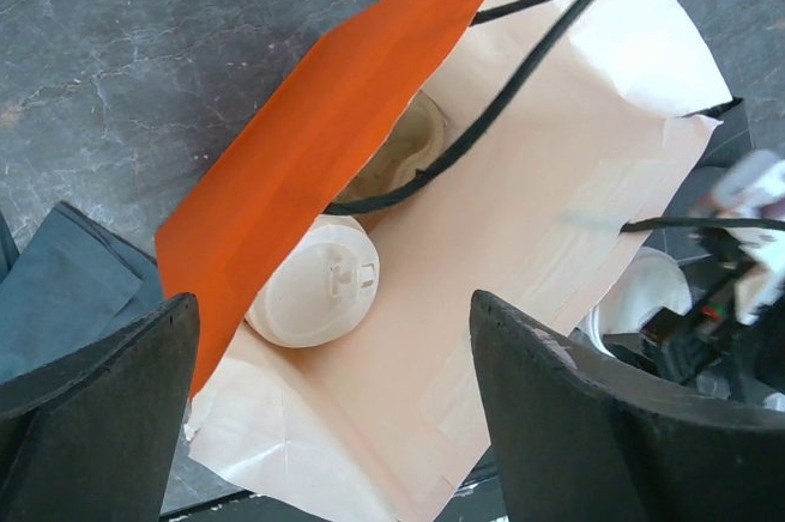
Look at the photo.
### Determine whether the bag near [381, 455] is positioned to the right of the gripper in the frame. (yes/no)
yes

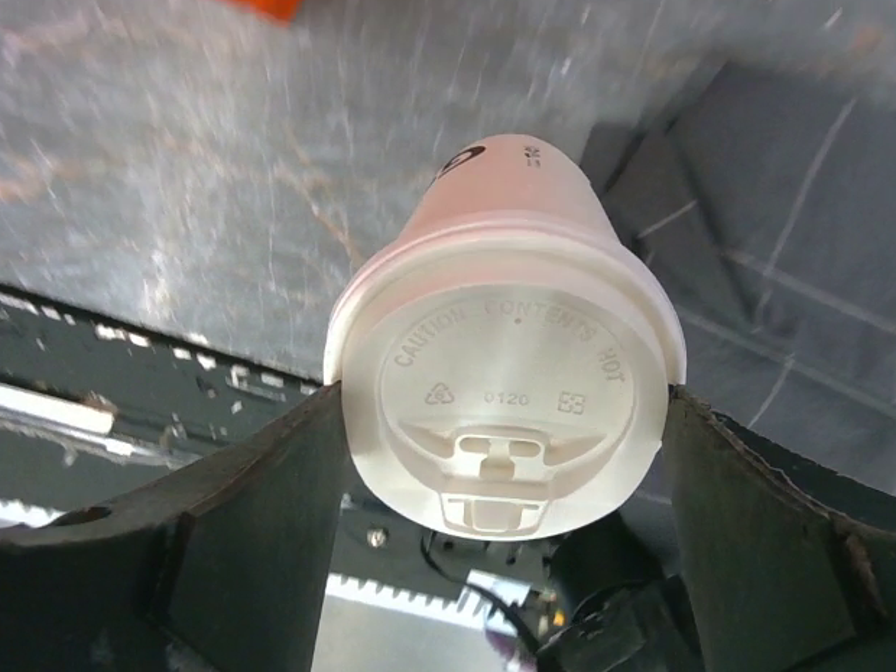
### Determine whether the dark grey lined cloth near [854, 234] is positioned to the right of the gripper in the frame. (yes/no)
yes

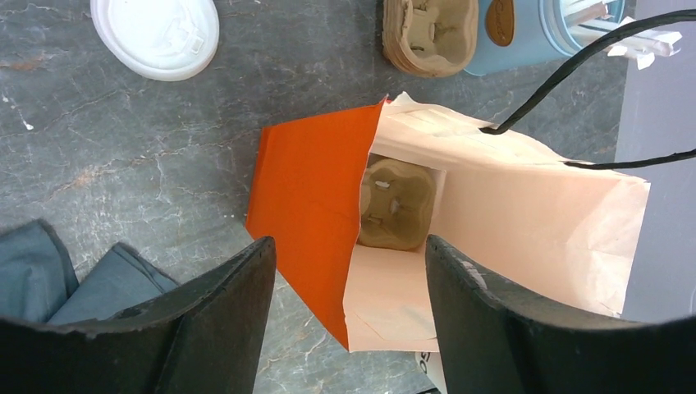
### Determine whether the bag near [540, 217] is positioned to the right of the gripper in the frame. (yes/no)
yes

